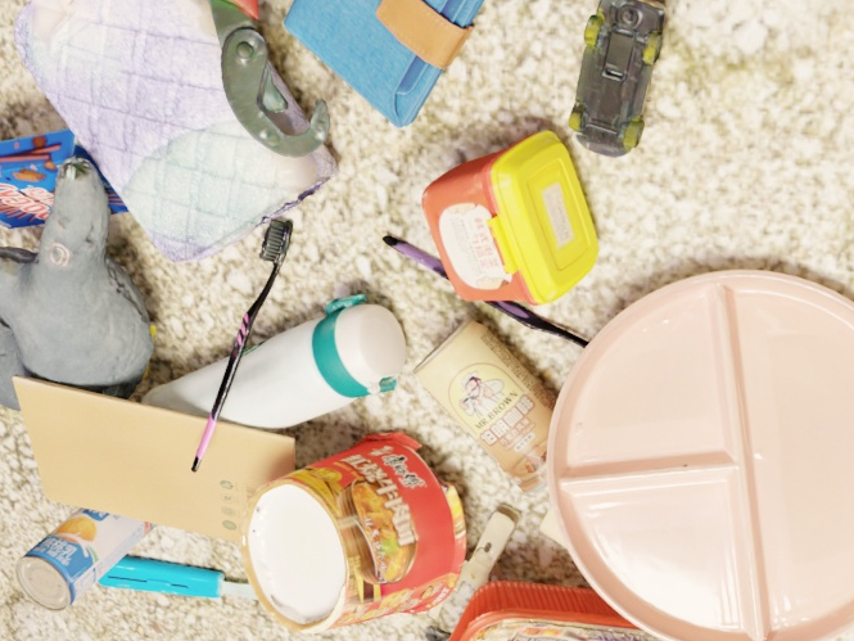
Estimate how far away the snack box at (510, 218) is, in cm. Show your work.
Edges: (486, 155), (546, 304)
Physical size across the view ~ 9.7 cm
Apparent size = sqrt((546 - 486)**2 + (304 - 155)**2) = 161 px
Focal length ~ 1180 px
Depth = focal length * physical size / apparent size = 1180 * 9.7 / 161 = 71.1 cm
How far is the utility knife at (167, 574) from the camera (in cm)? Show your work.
Edges: (104, 574), (253, 591)
Physical size across the view ~ 13.3 cm
Apparent size = sqrt((253 - 104)**2 + (591 - 574)**2) = 150 px
Depth = focal length * physical size / apparent size = 1180 * 13.3 / 150 = 104.6 cm
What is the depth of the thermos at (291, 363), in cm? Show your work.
Edges: (146, 405), (392, 313)
Physical size across the view ~ 19.0 cm
Apparent size = sqrt((392 - 146)**2 + (405 - 313)**2) = 263 px
Depth = focal length * physical size / apparent size = 1180 * 19.0 / 263 = 85.2 cm
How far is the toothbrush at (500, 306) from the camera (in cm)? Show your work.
Edges: (382, 237), (583, 346)
Physical size across the view ~ 15.0 cm
Apparent size = sqrt((583 - 382)**2 + (346 - 237)**2) = 229 px
Depth = focal length * physical size / apparent size = 1180 * 15.0 / 229 = 77.3 cm
